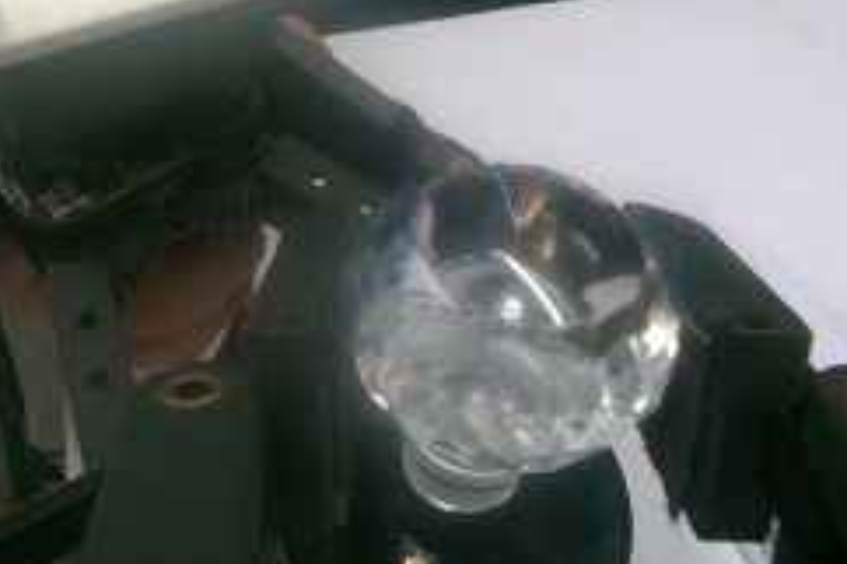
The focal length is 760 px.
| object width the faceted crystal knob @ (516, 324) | 34 millimetres |
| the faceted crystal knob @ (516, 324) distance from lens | 78 millimetres |
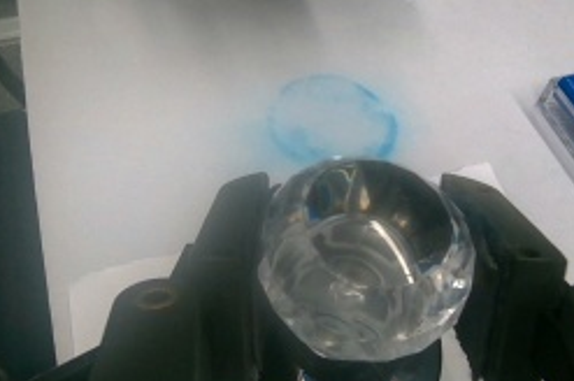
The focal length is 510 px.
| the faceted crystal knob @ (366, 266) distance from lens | 82 millimetres |
